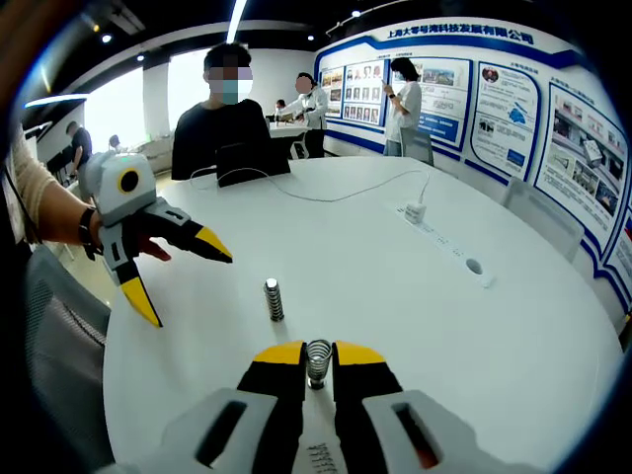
**Which sits closer to the camera, the spot at [349, 285] or the spot at [399, 146], in this frame?**
the spot at [349, 285]

**Which sits closer to the camera, the spot at [256, 86] or the spot at [282, 230], in this frame?**
the spot at [282, 230]

**Which sits closer to the camera, the spot at [332, 411] or the spot at [334, 272], in this frame?**
the spot at [332, 411]

**Depth to the spot at [246, 103], please. (in m)**
It's about 0.646 metres away.

**What's the spatial distance between the spot at [399, 146] and the spot at [334, 272]? (in m)**
1.827 metres or so.

**Now find how far the spot at [282, 230] is from the spot at [332, 411]. (in m)**
Roughly 0.290 metres.

**Give an estimate of the distance between the spot at [246, 103] and the spot at [349, 285]. (in m)**
Roughly 0.790 metres in a straight line.

